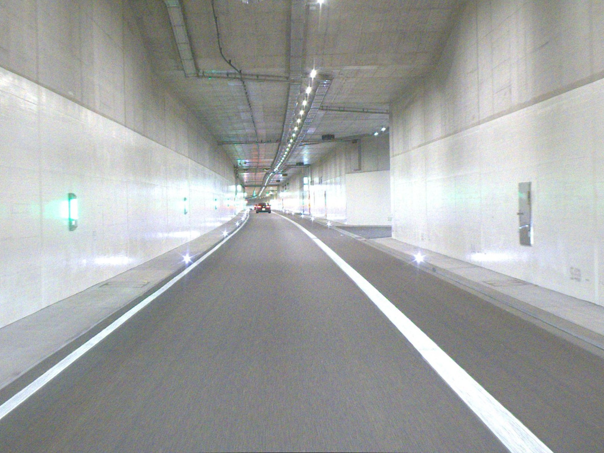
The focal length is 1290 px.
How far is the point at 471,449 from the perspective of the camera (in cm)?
789

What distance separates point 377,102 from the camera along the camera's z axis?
162 feet

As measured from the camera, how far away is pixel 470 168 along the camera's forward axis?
30580 mm

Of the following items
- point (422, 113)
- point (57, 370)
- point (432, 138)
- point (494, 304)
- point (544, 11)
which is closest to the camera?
point (57, 370)

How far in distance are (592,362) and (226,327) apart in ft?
16.4

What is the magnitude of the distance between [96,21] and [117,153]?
315 centimetres

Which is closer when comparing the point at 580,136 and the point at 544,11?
the point at 580,136

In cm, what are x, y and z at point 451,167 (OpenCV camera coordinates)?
(398, -157, 3445)

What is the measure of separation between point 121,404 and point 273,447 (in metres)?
1.95

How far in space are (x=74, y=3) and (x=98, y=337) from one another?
7.56 m

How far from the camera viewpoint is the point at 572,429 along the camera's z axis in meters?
8.49

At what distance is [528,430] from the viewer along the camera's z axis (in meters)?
8.39

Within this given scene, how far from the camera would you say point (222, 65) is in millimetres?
34077

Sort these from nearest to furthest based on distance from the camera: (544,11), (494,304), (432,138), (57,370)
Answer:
(57,370), (494,304), (544,11), (432,138)

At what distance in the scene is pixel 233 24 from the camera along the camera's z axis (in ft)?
100

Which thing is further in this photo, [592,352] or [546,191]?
[546,191]

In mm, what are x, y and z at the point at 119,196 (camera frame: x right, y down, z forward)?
(-3432, -558, 24235)

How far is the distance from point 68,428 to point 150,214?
69.6ft

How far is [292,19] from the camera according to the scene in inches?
1195

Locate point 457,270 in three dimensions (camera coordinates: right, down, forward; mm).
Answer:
(3134, 874, 26013)

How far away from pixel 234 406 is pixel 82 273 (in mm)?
10581

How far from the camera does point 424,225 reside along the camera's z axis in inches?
1630
